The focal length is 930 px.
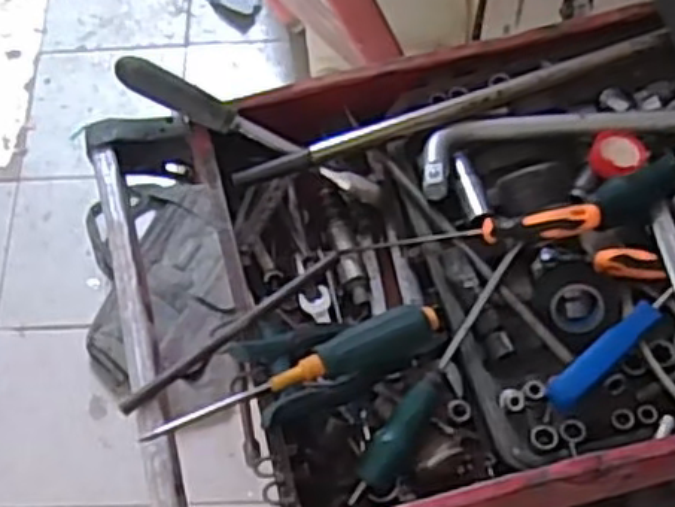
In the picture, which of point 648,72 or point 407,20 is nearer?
point 648,72

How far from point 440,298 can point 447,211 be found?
2.95 inches

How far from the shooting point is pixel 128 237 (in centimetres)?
71.7

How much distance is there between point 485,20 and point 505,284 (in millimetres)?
978

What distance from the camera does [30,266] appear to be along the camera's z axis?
163.1cm

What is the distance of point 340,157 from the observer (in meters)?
0.793

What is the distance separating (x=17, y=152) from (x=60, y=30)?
0.962 feet

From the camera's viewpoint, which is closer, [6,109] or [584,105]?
[584,105]

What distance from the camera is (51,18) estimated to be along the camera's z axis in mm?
1896

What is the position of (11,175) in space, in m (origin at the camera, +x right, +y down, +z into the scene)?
(-0.614, -0.147, 1.734)

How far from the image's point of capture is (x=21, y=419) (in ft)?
5.017

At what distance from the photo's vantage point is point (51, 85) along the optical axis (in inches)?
71.44

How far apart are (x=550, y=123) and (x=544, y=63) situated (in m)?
0.060

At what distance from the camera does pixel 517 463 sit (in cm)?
65.7

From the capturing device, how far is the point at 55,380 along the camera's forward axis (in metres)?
1.547

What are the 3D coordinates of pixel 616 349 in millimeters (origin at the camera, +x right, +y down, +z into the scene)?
(195, 67, 659)

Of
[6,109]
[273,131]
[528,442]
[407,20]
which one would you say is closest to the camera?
[528,442]

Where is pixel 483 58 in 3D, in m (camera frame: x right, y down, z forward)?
(0.127, -0.170, 0.819)

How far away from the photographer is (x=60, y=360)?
1.562 m

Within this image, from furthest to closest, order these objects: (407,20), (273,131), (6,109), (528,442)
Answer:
1. (6,109)
2. (407,20)
3. (273,131)
4. (528,442)

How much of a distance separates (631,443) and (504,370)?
10.1 cm

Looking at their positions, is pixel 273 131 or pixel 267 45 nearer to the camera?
pixel 273 131

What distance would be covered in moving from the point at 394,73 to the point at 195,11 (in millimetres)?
1212
